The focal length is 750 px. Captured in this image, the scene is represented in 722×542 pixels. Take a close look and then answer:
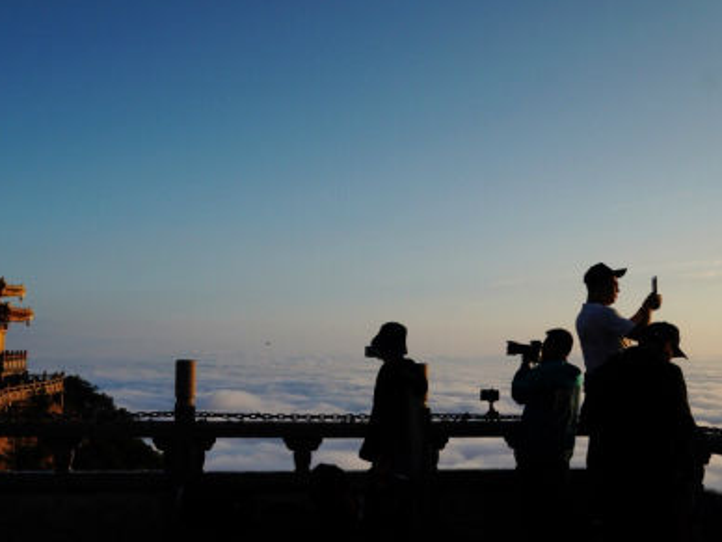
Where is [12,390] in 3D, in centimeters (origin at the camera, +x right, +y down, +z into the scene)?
(-1720, 589, 3579)

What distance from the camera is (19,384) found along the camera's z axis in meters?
39.1

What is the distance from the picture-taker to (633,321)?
6.03m

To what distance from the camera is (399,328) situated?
5426 millimetres

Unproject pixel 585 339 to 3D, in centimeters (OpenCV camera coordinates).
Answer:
(172, 53, 596)

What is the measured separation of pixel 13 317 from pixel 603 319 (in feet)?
153

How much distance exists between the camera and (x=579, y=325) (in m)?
6.04

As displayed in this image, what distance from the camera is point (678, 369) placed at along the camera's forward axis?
194 inches

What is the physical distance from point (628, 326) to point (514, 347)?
1.13 metres

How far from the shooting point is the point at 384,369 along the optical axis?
17.6ft

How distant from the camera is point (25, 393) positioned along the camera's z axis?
3738 centimetres

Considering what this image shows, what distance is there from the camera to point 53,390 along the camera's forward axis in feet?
139

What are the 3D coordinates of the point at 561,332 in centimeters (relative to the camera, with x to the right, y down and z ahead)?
(155, 48, 600)

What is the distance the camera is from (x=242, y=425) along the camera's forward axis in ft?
26.1
